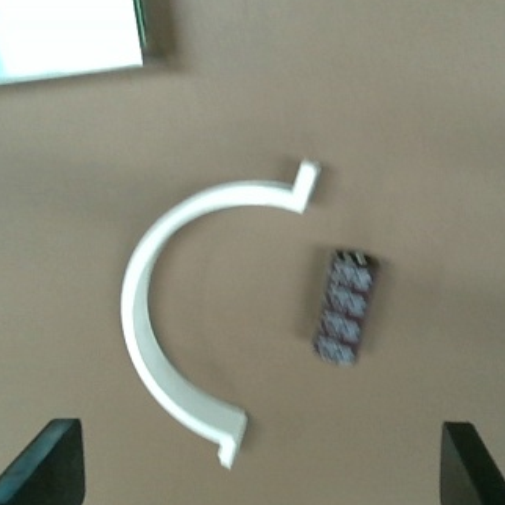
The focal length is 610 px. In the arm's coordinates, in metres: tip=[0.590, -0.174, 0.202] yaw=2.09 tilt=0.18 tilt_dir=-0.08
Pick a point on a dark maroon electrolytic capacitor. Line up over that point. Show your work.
Dark maroon electrolytic capacitor: at (352, 276)
Going straight down, the gripper lands at: (317, 247)
Error right in the picture ~ 0.021 m
Error up in the picture ~ -0.009 m
Picture right, in the arm's axes = (cos(yaw), sin(yaw)) = (cos(2.09), sin(2.09)) = (-0.496, 0.868)
Picture up, in the arm's axes = (-sin(yaw), cos(yaw)) = (-0.868, -0.496)
Move = error right * picture right + error up * picture up = 0.021 * (-0.496, 0.868) + (-0.009) * (-0.868, -0.496) = (-0.003, 0.023) m
New position = tip + move = (0.590, -0.174) + (-0.003, 0.023) = (0.587, -0.151) m
Distance to move = sqrt((-0.003)**2 + 0.023**2) = 0.023 m
Lined up before moving (within 0.02 m)? 0.023 >= 0.02, so no
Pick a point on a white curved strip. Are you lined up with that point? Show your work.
White curved strip: at (217, 421)
Going straight down, the gripper lands at: (317, 247)
Error right in the picture ~ -0.064 m
Error up in the picture ~ -0.111 m
Picture right, in the arm's axes = (cos(yaw), sin(yaw)) = (cos(2.09), sin(2.09)) = (-0.496, 0.868)
Picture up, in the arm's axes = (-sin(yaw), cos(yaw)) = (-0.868, -0.496)
Move = error right * picture right + error up * picture up = -0.064 * (-0.496, 0.868) + (-0.111) * (-0.868, -0.496) = (0.128, 0.000) m
New position = tip + move = (0.590, -0.174) + (0.128, 0.000) = (0.718, -0.174) m
Distance to move = sqrt(0.128**2 + 0.000**2) = 0.128 m
Lined up (within 0.02 m)? 0.128 >= 0.02, so no
